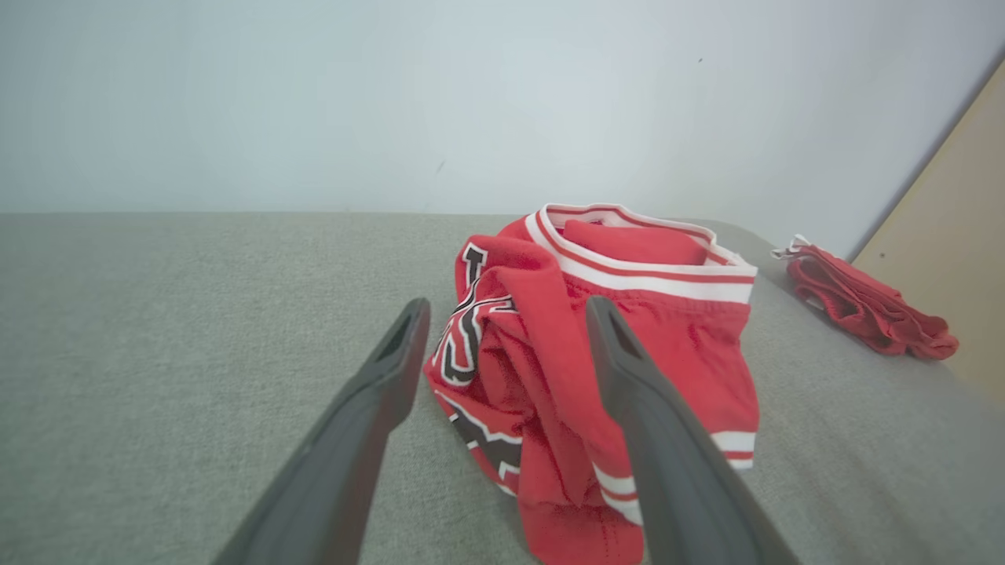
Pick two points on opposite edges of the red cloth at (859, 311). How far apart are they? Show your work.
Actual span ≈ 5.6 cm
Edge pixels: (848, 330), (878, 281)
Apparent span = √((878 − 848)² + (330 − 281)²) = 57 px
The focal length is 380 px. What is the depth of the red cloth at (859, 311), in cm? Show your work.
Distance = focal length × actual span ÷ apparent span = 380 × 5.6 ÷ 57 = 37.3 cm
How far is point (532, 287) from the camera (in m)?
0.170
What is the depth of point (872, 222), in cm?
101.0
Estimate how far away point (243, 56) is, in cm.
39.3
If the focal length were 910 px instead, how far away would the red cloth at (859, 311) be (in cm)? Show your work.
Distance = focal length × actual span ÷ apparent span = 910 × 5.6 ÷ 57 = 89.4 cm
